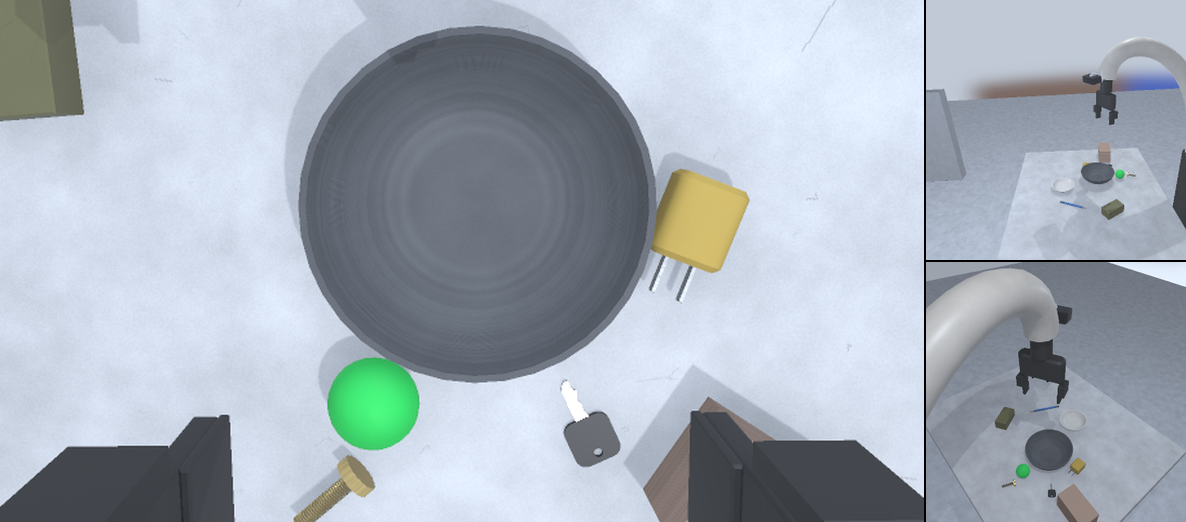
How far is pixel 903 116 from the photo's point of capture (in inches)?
16.92

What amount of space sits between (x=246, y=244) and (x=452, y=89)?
0.114 m

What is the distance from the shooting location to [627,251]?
406 mm

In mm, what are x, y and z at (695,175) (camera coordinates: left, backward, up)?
(-97, -410, 36)

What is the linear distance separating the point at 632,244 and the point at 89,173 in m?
0.237

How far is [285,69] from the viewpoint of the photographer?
0.425 metres

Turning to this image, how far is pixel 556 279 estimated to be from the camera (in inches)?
16.84

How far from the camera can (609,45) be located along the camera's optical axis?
425mm

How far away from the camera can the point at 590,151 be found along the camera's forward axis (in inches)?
16.39

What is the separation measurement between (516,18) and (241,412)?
0.704ft

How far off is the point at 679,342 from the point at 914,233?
0.371 ft

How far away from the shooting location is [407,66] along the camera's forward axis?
398 mm

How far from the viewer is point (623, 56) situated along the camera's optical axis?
425 mm

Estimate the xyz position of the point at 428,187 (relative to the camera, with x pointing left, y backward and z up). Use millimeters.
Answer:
(14, -428, 32)

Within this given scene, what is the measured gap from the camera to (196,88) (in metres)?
0.426

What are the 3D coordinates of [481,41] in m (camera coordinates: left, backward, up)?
(-0.008, -0.391, 0.088)

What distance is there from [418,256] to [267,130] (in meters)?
0.086
